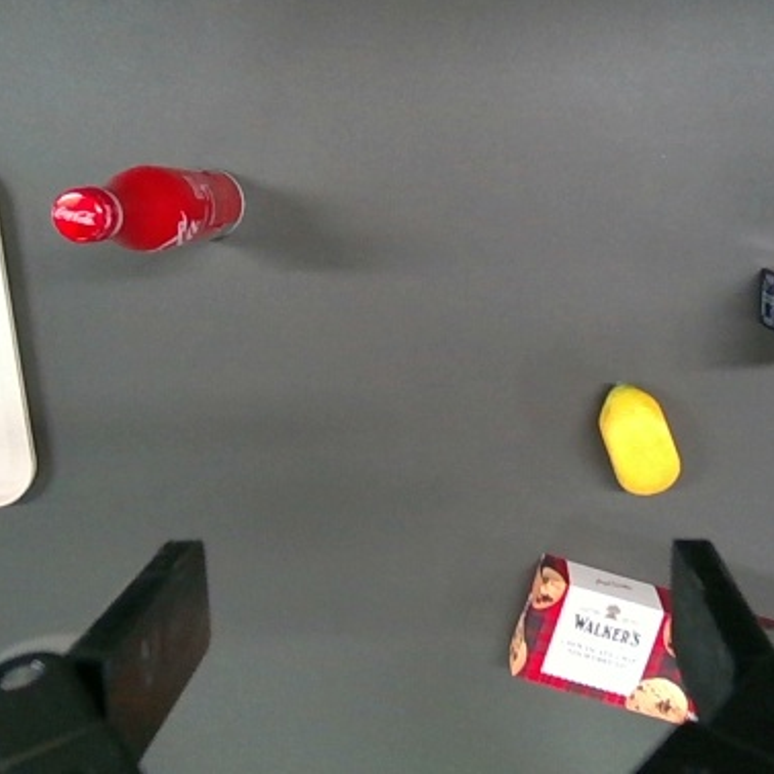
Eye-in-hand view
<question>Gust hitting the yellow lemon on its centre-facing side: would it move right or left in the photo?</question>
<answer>right</answer>
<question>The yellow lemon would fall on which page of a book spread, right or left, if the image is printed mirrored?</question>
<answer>left</answer>
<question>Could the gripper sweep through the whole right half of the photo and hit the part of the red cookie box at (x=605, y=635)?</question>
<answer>yes</answer>
